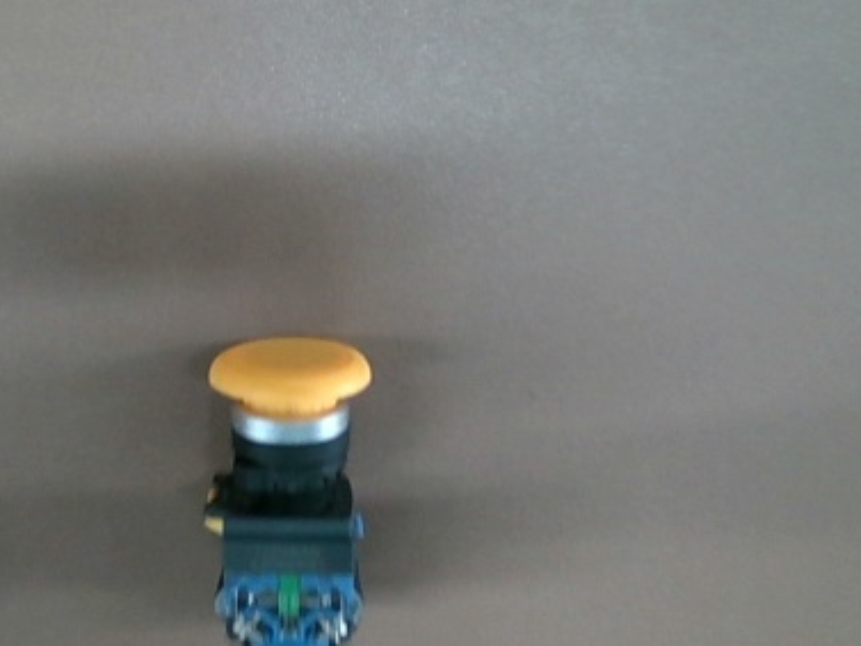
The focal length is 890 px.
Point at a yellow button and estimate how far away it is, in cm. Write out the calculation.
Pixel: (282, 375)
Edges: (211, 378), (368, 378)
Apparent size = 368 − 211 = 157 px
True size ≈ 4.0 cm
Depth = focal length × true size / apparent size = 890 × 4.0 / 157 = 22.7 cm
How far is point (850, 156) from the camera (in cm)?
22.5
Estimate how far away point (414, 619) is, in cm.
25.7
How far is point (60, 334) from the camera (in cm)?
23.4
